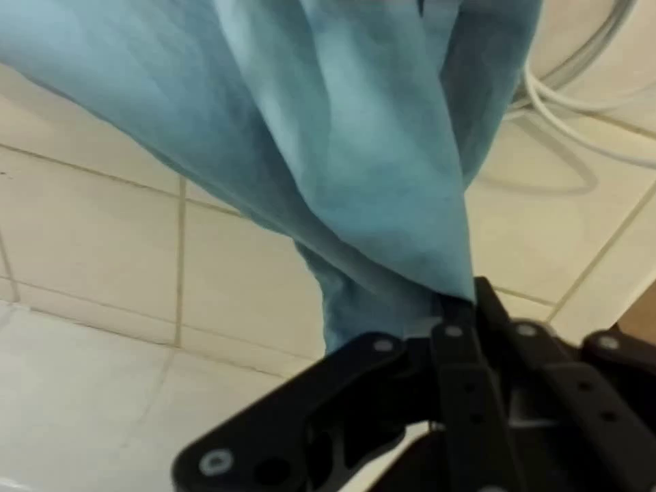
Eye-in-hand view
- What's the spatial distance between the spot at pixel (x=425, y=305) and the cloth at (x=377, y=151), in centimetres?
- About 5.1 centimetres.
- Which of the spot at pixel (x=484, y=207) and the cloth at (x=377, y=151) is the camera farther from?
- The spot at pixel (x=484, y=207).
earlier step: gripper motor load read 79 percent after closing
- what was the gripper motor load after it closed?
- it was 79 percent.
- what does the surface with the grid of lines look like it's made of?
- it looks like ceramic tile with grout between the pieces.
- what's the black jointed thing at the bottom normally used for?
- it's a gripper, used for grabbing and holding things.
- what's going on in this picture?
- a black gripper is holding a piece of blue fabric in front of a cream tiled surface, with some white cord or tubing off to the right.
